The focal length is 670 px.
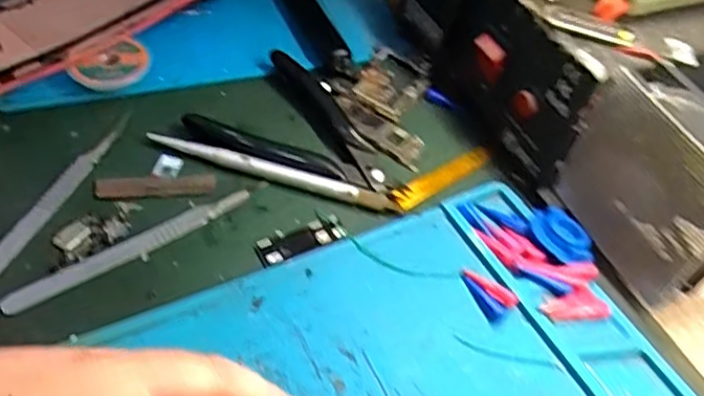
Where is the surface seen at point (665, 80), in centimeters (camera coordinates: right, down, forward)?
(13.8, -5.2, 29.2)

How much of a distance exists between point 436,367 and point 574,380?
59 millimetres

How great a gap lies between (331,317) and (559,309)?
4.06 inches

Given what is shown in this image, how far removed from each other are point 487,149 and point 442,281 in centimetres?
9.0

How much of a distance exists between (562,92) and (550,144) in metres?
0.029

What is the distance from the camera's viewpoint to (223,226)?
318 millimetres

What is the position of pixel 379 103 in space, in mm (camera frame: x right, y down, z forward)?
(16, -54, 382)

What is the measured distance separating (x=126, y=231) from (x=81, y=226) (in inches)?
0.80

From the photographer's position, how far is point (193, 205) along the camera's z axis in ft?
1.059

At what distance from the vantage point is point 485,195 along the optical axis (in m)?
0.346

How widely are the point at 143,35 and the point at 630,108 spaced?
0.252 meters

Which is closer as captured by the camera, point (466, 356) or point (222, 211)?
point (466, 356)

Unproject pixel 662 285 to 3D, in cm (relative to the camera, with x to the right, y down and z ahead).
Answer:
(13.9, 3.9, 29.8)

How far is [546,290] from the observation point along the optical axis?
1.002ft

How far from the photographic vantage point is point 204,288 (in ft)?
0.962

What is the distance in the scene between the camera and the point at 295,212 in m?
0.329

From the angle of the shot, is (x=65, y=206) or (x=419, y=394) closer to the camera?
(x=419, y=394)

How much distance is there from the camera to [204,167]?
1.109 ft

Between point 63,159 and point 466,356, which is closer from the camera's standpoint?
point 466,356

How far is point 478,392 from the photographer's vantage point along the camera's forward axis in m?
0.276

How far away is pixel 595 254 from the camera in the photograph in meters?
0.325
